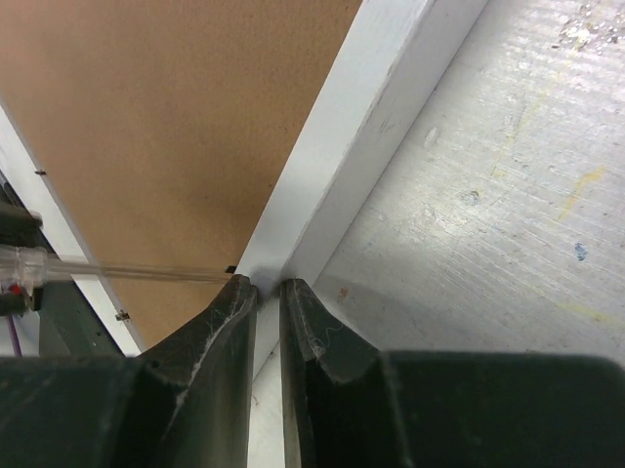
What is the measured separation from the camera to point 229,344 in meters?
0.08

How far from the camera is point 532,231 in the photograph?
11.4 centimetres

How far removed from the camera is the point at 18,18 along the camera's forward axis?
11.06 inches

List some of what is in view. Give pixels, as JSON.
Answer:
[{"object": "clear screwdriver", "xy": [75, 269]}]

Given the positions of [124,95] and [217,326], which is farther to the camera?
[124,95]

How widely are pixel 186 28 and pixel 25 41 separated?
193 mm

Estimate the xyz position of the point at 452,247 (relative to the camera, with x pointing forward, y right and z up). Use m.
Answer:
(0.128, 0.041, -0.004)

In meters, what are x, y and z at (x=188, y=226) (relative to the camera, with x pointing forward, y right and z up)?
(0.186, -0.056, 0.003)

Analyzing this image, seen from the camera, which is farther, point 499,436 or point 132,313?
point 132,313

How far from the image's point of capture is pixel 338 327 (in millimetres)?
95

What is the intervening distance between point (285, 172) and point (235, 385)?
0.07 metres

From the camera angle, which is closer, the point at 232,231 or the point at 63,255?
the point at 232,231

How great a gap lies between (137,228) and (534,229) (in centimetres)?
18.1

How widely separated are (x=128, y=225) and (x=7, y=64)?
208 millimetres

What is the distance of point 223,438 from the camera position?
0.06 metres

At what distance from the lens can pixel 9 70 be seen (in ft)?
1.01

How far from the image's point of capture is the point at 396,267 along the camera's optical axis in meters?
0.14

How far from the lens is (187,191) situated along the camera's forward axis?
182mm
